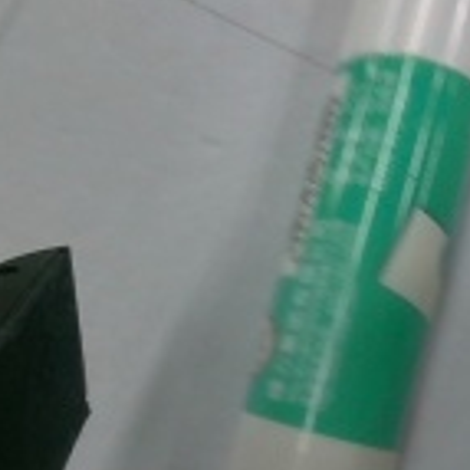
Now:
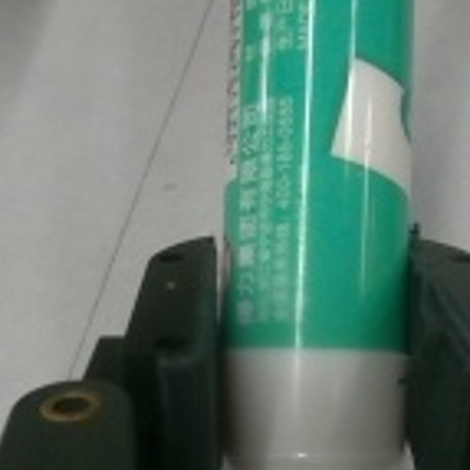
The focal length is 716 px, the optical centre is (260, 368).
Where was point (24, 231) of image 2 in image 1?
out of view
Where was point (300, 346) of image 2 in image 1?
moved
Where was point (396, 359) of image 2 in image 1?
moved
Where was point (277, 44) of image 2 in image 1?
moved
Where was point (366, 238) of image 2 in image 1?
moved
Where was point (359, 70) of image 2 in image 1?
moved
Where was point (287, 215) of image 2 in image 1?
moved
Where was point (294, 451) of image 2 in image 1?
moved
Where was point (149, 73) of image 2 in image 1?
out of view
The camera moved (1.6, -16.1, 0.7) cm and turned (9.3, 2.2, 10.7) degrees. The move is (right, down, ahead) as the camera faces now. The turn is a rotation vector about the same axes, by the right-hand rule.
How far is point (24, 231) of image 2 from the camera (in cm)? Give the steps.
In image 1: out of view, so can't triangulate
Estimated depth ≈ 15.8 cm
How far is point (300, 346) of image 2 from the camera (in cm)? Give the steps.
In image 1: it moved, so can't triangulate
Estimated depth ≈ 8.1 cm
